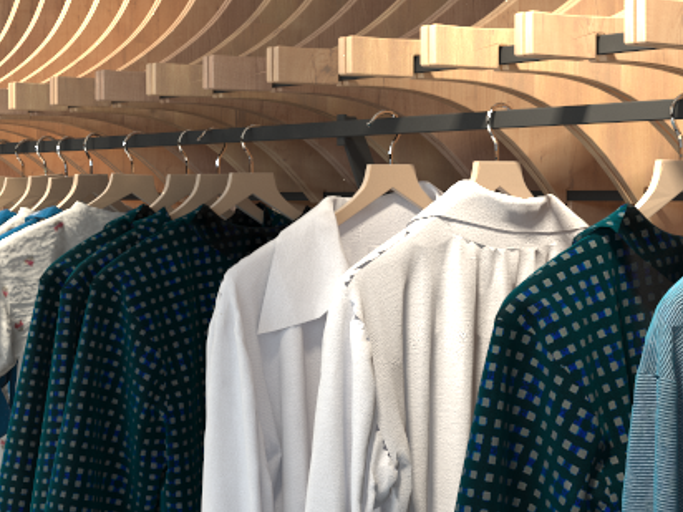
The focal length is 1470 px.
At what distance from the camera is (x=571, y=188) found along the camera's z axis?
2.70 meters

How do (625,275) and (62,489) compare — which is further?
(62,489)

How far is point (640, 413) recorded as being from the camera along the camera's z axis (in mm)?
1520

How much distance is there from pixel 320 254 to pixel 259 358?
18 centimetres

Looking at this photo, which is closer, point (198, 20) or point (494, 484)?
point (494, 484)

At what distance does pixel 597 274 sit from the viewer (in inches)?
67.9

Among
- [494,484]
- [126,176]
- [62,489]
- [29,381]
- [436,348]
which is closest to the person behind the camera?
[494,484]

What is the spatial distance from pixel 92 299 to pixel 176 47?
1384mm

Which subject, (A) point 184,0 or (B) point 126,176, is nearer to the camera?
(B) point 126,176

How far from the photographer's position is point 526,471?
171cm

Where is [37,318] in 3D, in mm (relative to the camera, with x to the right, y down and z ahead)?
(-523, 107, 2545)

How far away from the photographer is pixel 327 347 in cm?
192

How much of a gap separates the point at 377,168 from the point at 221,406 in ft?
1.45

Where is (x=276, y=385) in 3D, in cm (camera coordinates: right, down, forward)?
(-10, 19, 218)

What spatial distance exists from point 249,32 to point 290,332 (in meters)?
1.36

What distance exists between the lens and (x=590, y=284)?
172 cm

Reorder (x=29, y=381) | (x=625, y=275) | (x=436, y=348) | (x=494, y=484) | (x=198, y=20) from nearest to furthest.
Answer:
(x=494, y=484) → (x=625, y=275) → (x=436, y=348) → (x=29, y=381) → (x=198, y=20)

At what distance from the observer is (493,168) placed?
208 cm

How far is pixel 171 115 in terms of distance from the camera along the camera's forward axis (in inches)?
127

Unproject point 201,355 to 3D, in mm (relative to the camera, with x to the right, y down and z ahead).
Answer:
(-236, 167, 2499)

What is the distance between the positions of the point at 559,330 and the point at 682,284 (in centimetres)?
19

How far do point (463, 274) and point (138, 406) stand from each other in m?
0.65

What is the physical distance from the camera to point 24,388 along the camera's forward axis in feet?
8.32
